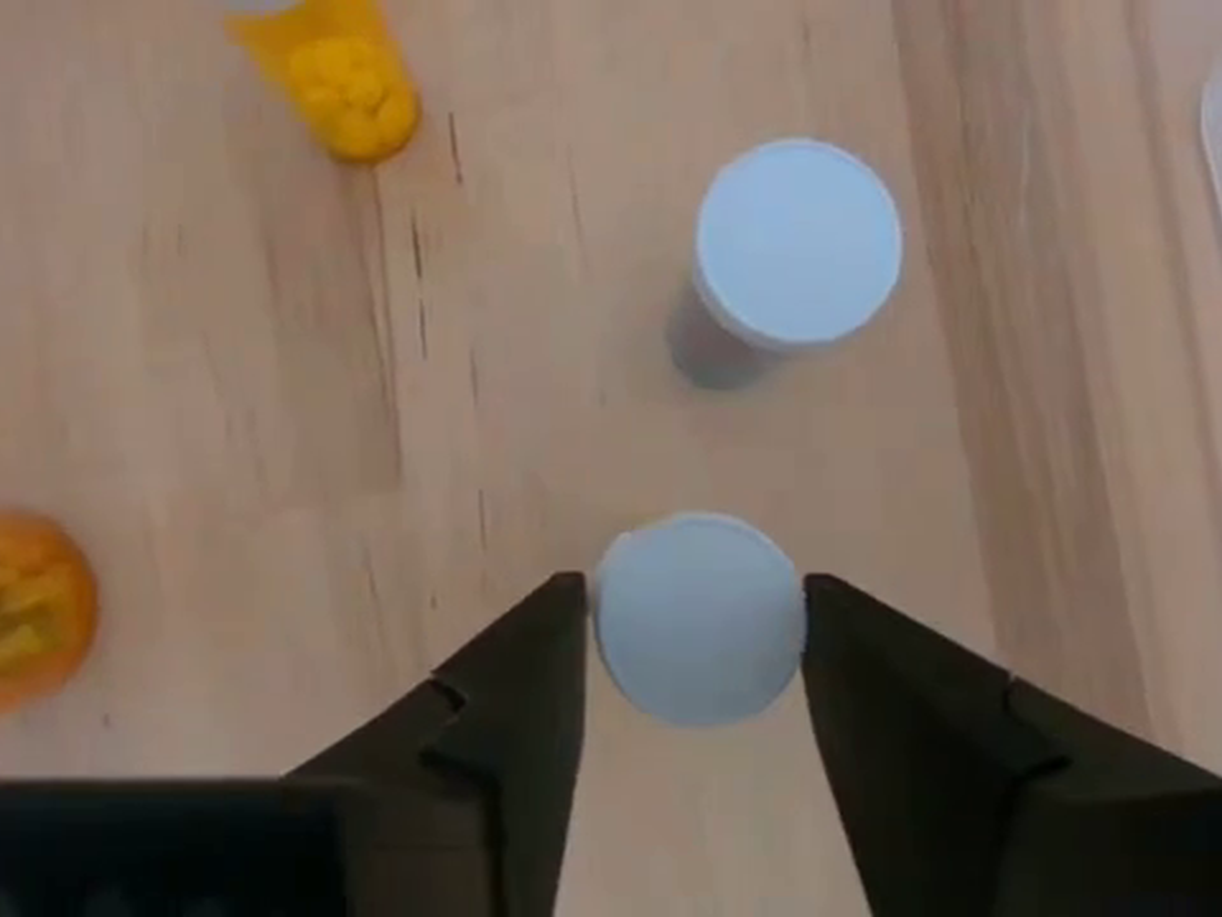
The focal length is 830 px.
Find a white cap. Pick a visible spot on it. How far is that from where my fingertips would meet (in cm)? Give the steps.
Where the fingertips would meet: at (707, 606), depth ≈ 10.9 cm
White cap: at (798, 258), depth ≈ 10.3 cm
Forward = object depth − fingertip depth = 10.3 − 10.9 = -0.6 cm
Right of the fingertips ≈ 1.1 cm
Down from the fingertips ≈ -4.4 cm
Total distance = √(forward² + right² + down²) = √((-0.6)² + 1.1² + (-4.4)²) = 4.6 cm
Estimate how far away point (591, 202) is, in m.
0.165
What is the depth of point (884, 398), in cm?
16.4
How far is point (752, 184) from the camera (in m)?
0.104
